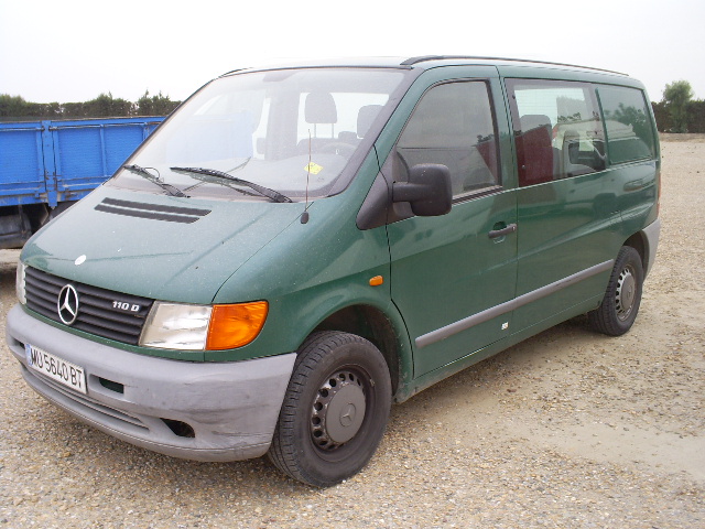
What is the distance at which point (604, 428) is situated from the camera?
162 inches

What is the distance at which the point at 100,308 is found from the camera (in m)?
3.11

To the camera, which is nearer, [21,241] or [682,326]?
[682,326]

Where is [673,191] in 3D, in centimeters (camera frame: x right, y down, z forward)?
(719, -164, 1662)

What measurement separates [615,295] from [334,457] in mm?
3024

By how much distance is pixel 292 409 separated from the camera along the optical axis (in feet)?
10.1

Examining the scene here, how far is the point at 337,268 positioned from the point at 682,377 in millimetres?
2908

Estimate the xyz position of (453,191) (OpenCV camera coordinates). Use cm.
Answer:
(51, -37, 379)

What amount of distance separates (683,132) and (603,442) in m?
39.8

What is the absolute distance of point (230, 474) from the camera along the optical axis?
3.51 metres

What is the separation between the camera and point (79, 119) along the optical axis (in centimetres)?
847

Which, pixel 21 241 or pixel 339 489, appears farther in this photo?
pixel 21 241

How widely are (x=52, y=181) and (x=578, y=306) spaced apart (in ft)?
18.7

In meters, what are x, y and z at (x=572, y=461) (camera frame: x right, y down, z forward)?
(1.10, 0.98, 3.71)

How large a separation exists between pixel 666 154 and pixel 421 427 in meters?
27.5

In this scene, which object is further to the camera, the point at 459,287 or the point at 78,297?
the point at 459,287

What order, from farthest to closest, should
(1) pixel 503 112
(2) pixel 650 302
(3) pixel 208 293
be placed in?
(2) pixel 650 302 > (1) pixel 503 112 > (3) pixel 208 293

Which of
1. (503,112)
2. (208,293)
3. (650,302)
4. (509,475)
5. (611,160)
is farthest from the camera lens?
(650,302)

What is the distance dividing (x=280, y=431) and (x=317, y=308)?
0.54 m

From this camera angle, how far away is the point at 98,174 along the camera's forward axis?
27.6ft

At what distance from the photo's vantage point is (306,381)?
3105 mm

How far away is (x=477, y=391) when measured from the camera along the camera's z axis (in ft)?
15.1

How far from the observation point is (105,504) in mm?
3199
